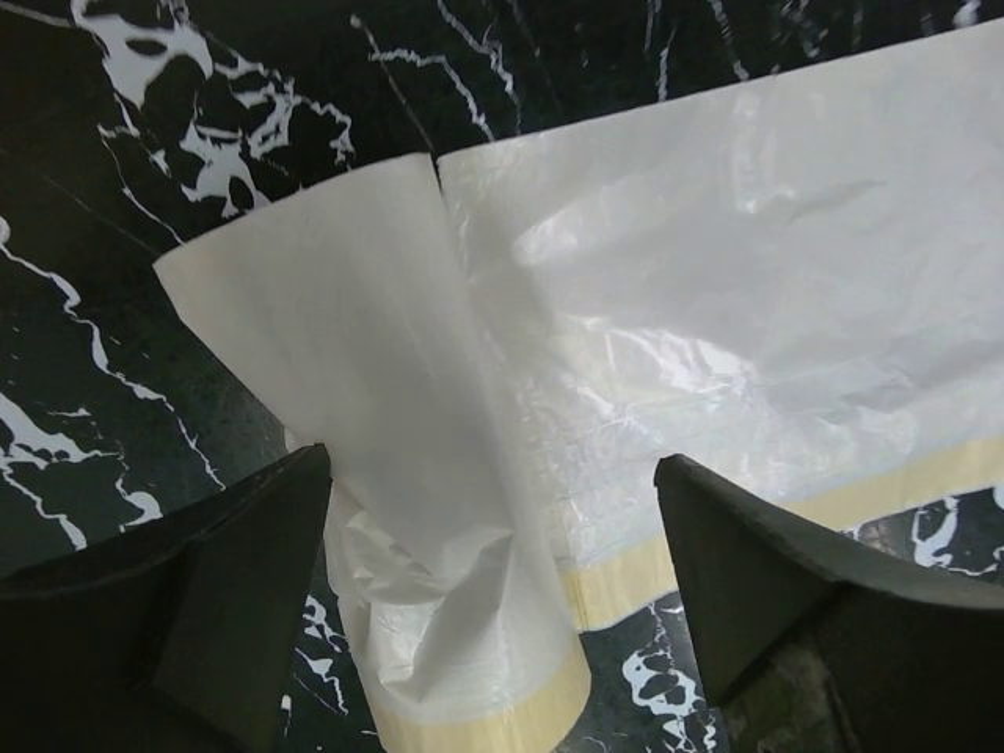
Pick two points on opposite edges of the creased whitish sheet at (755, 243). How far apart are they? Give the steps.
True size: about 15.1 cm
Edges: (718, 89), (816, 493)
Apparent size = sqrt((816 - 718)^2 + (493 - 89)^2) = 416 px
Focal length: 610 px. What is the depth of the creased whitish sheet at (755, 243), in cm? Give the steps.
Distance from the camera = focal length * true size / apparent size = 610 * 15.1 / 416 = 22.1 cm
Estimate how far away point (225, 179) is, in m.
0.175
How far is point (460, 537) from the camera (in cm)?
16.3
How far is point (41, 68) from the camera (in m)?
0.162
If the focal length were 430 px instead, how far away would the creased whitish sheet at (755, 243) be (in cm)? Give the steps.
Distance from the camera = focal length * true size / apparent size = 430 * 15.1 / 416 = 15.6 cm
